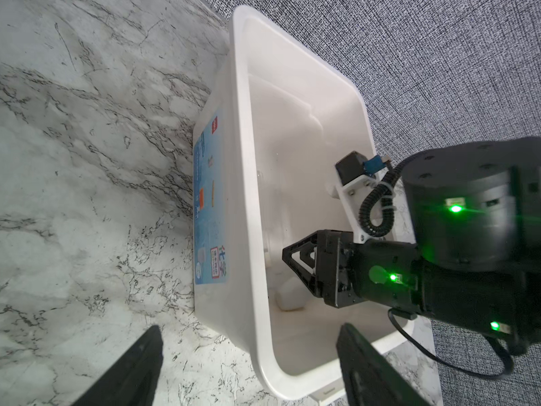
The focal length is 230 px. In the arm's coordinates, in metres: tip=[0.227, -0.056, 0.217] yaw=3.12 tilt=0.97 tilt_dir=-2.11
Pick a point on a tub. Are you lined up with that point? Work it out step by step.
Tub: pixel (245, 175)
Spot straight below the gripper: (138, 310)
Error right in the picture ≈ 0.027 m
Error up in the picture ≈ 0.095 m
Picture right, in the arm's axes = (cos(yaw), sin(yaw)) = (cos(3.12), sin(3.12)) = (-1.000, 0.022)
Picture up, in the arm's axes = (-sin(yaw), cos(yaw)) = (-0.022, -1.000)
Move = error right × picture right + error up × picture up = 0.027 × (-1.000, 0.022) + 0.095 × (-0.022, -1.000) = (-0.029, -0.094) m
New position = tip + move = (0.227, -0.056) + (-0.029, -0.094) = (0.198, -0.150) m
Length of the move = √((-0.029)² + (-0.094)²) = 0.098 m
Lined up (within 0.02 m)? 0.098 ≥ 0.02, so no
